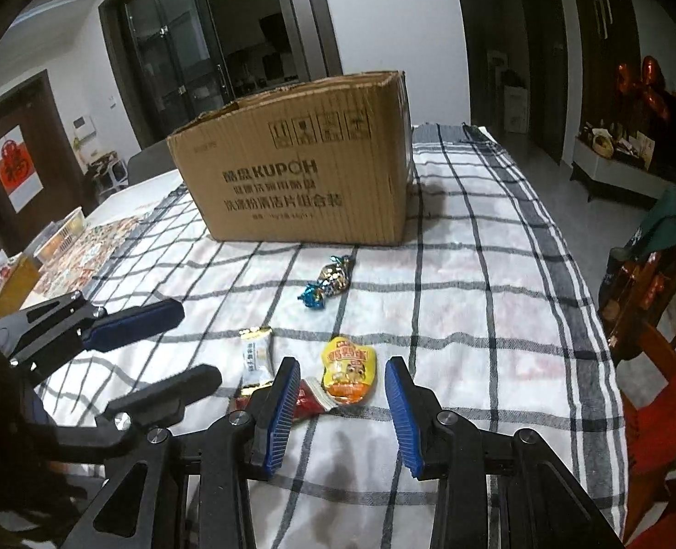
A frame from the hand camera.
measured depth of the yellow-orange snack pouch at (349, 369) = 16.2 cm
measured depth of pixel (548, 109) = 186.1 cm
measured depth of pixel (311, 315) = 22.2 cm
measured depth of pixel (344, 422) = 15.3 cm
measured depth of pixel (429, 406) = 8.3 cm
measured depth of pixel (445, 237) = 25.9 cm
